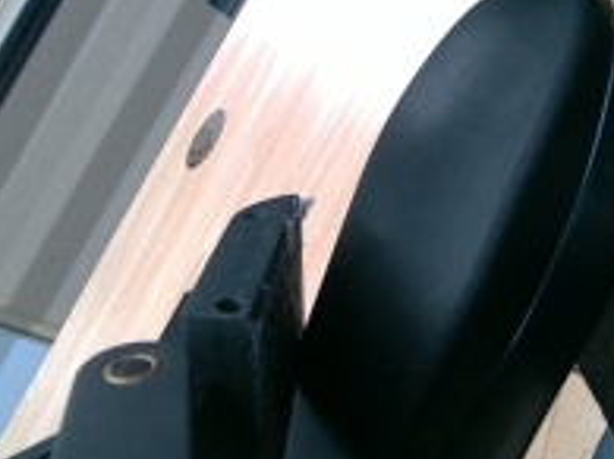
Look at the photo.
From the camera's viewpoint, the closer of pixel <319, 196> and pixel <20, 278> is pixel <319, 196>.
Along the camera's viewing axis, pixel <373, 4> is 38 cm out.
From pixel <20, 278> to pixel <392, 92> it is 133 cm.
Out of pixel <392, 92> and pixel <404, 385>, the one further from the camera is pixel <392, 92>.
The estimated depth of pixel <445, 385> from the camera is 7 cm.
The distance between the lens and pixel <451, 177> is 8 cm.
